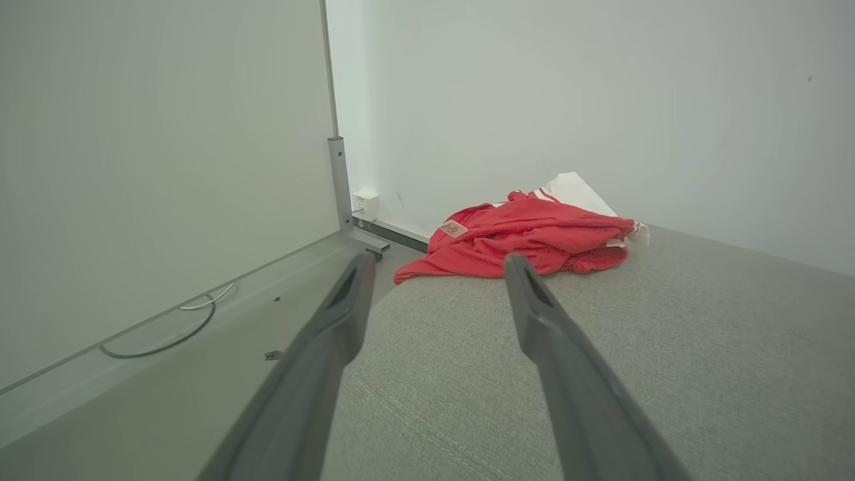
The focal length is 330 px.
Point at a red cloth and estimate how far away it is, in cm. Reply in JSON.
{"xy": [550, 231], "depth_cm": 34.4}
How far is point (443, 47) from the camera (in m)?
0.80
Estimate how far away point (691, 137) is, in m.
0.58
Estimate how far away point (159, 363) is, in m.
0.66
